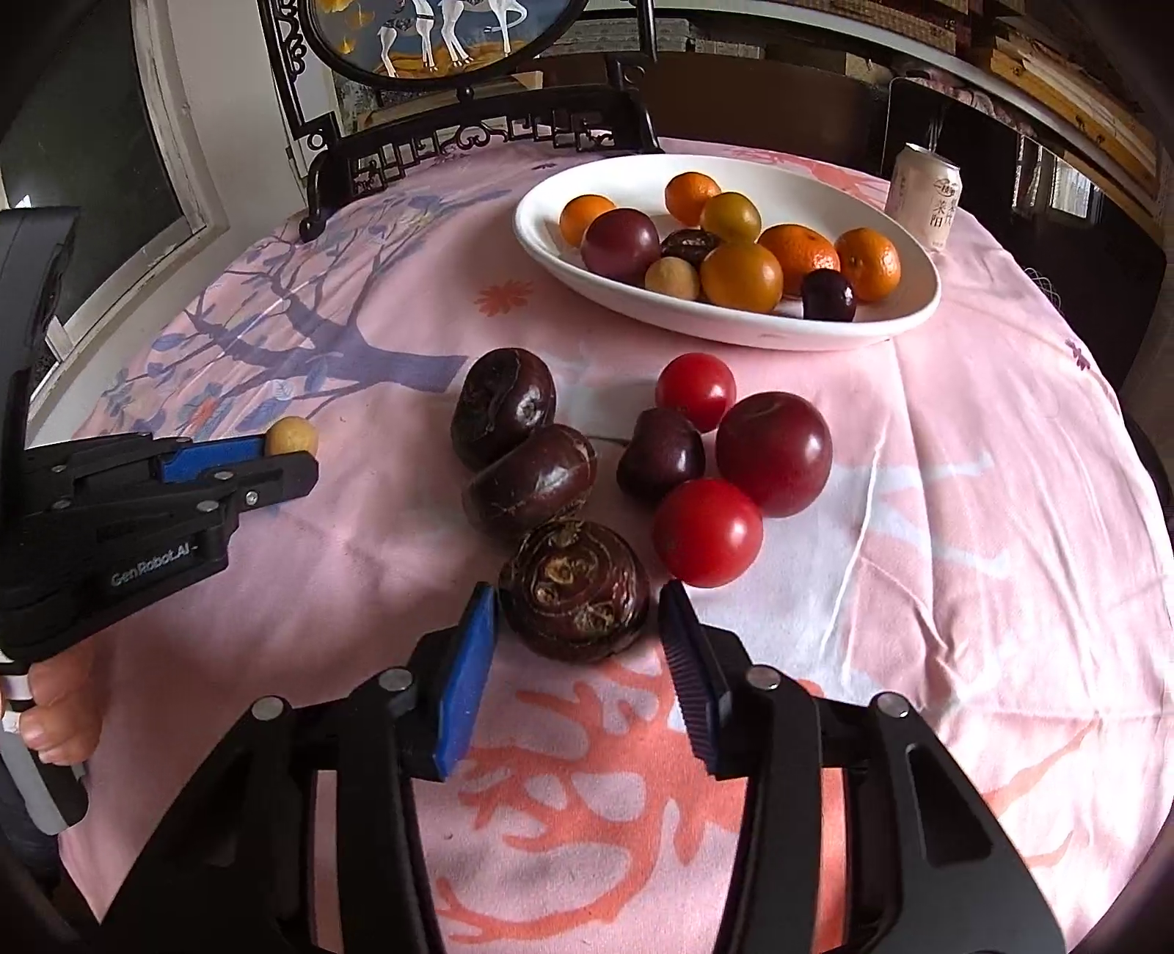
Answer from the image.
**Dragging a cursor across the photo from the left edge to the right edge, which would it pass first, the drink can near column 915, row 207 or the dark fruit near column 572, row 591?
[A] the drink can
[B] the dark fruit**
B

**If the dark fruit near column 572, row 591 were turned to face toward the drink can near column 915, row 207, which way would it face in the image, right or left?
[A] left
[B] right**
B

